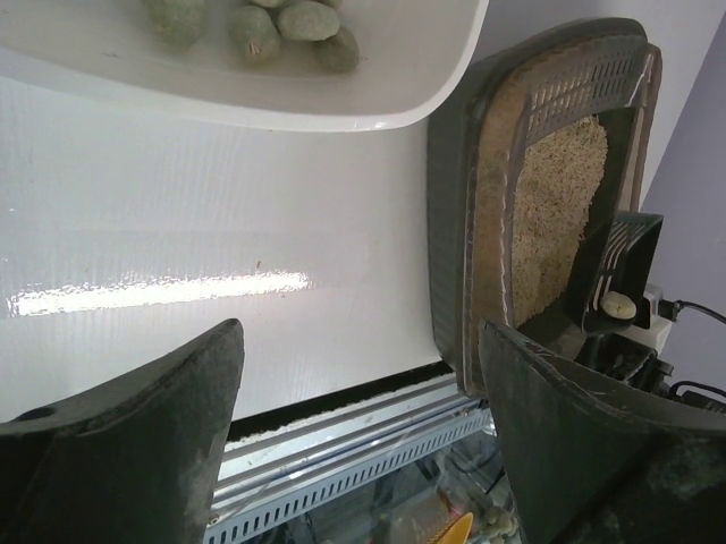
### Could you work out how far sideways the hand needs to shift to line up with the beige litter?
Approximately 0.213 m to the right.

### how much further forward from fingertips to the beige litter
Estimated 0.300 m.

